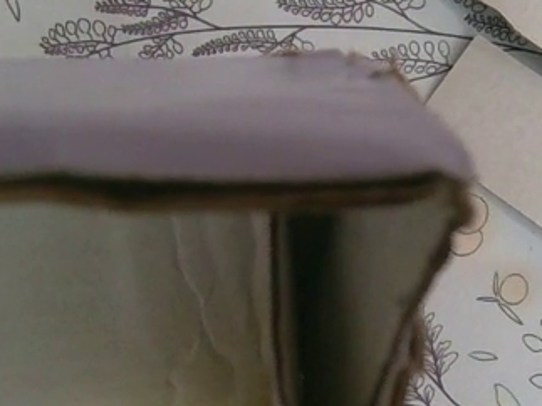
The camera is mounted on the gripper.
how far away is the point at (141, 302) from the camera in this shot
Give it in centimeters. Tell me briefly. Looks like 11.9 centimeters.
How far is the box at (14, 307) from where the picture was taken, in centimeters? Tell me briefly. Depth: 11.6 centimeters.
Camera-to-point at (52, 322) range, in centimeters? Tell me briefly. Maybe 11.7 centimeters.
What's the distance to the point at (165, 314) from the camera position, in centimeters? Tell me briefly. Close to 12.0 centimeters.
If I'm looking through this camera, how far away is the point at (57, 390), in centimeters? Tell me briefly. Close to 11.9 centimeters.
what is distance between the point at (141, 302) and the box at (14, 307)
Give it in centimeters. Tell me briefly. 2.2 centimeters
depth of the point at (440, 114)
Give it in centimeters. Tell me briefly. Roughly 13.0 centimeters from the viewpoint.
